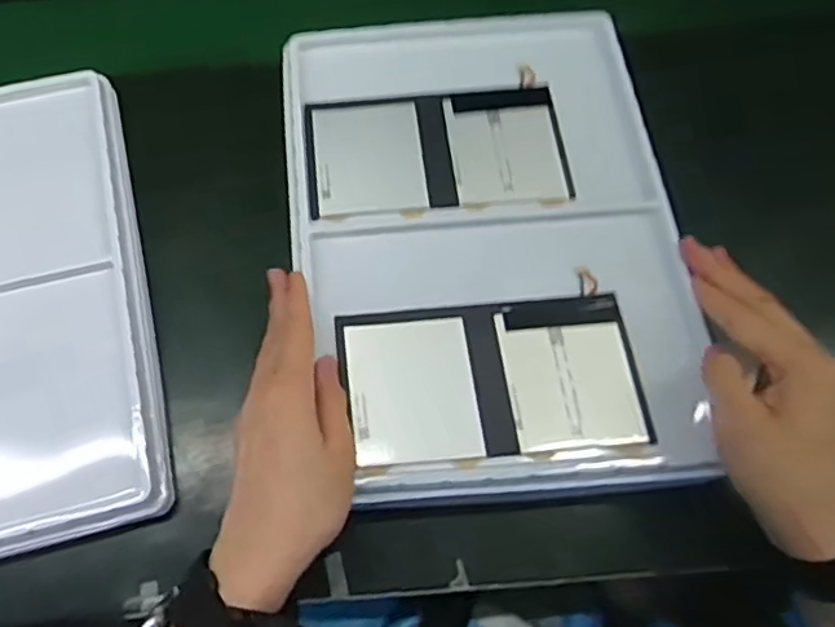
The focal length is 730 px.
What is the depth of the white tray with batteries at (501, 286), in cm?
46.8
